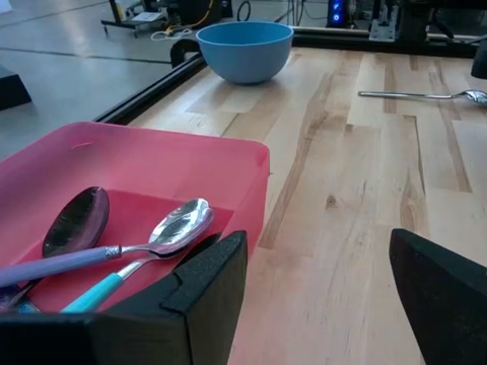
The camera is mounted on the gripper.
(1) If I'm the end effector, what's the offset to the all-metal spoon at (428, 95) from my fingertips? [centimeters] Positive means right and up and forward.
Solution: 19.5, 1.5, 40.4
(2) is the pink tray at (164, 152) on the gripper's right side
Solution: No
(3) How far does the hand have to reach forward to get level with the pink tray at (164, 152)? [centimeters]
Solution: 17.0
